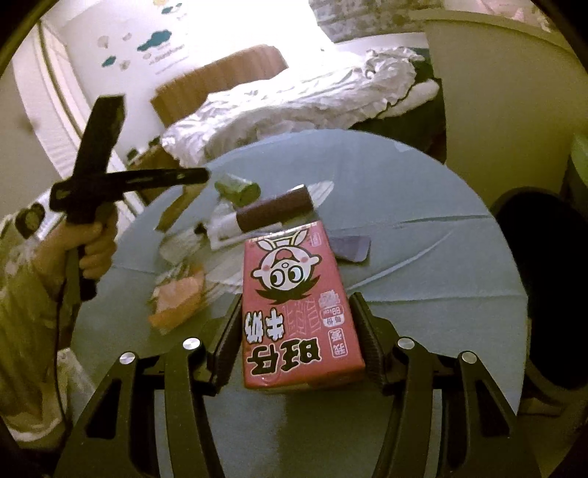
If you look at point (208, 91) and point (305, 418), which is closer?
point (305, 418)

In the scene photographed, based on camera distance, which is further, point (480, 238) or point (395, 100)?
point (395, 100)

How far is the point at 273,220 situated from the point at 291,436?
0.17 metres

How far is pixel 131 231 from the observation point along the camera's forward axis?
0.34m

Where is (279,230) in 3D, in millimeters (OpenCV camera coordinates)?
(-15, -12, 205)

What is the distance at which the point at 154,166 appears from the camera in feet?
5.52

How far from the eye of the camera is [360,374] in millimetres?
80

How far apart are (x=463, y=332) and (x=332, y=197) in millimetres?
160

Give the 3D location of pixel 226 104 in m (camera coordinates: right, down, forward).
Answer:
(-0.640, -1.279, 1.742)

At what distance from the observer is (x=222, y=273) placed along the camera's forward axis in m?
0.20

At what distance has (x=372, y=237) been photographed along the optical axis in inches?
6.39

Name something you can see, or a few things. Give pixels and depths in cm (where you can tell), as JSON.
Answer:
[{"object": "dark bin", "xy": [544, 287]}, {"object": "orange wrapper", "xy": [180, 298], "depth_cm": 16.8}]

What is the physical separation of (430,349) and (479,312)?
0.04 meters

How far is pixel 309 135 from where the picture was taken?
321 millimetres

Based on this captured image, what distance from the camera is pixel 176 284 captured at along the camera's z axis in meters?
0.18

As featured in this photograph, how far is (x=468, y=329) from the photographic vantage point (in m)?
0.09

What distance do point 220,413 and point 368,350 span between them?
10.4 centimetres

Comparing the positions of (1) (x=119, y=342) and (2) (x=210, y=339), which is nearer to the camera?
(2) (x=210, y=339)
